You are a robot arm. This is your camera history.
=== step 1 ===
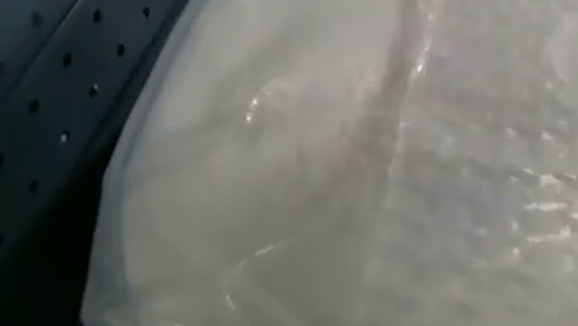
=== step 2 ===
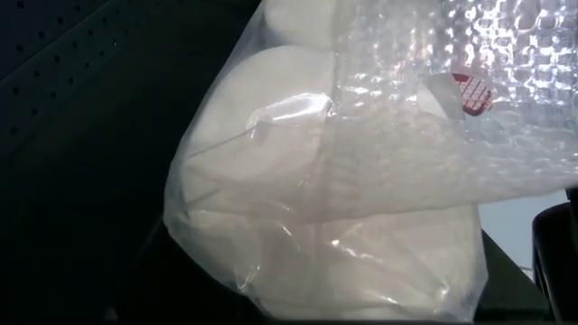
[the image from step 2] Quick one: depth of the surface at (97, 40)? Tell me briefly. 30.2 cm from the camera.
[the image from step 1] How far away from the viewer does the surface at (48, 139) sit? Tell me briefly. It's 25.7 cm away.
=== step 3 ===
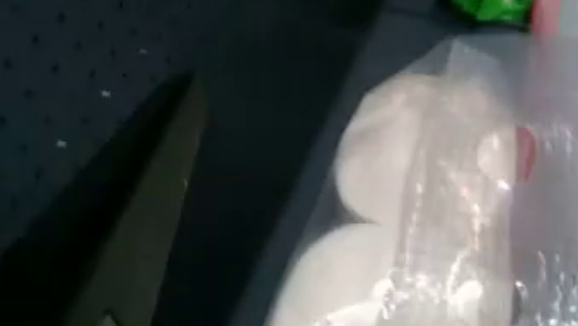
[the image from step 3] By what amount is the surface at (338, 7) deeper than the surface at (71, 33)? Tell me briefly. About 12.2 cm.
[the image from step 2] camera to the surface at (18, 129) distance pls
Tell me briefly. Estimated at 25.4 cm.
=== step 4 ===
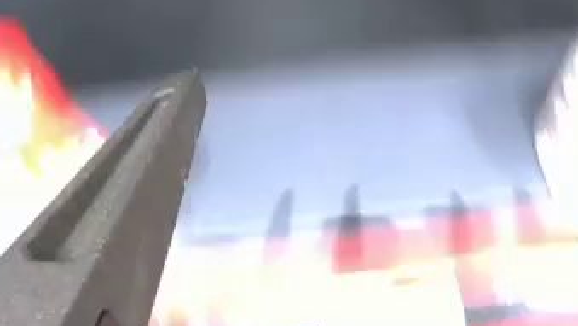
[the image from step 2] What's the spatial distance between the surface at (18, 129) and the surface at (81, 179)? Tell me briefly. Approximately 7.5 cm.
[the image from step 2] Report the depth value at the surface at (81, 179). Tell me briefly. 24.3 cm or so.
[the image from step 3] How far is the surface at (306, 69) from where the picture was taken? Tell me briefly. Estimated at 44.9 cm.
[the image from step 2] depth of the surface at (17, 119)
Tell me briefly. 25.4 cm, roughly.
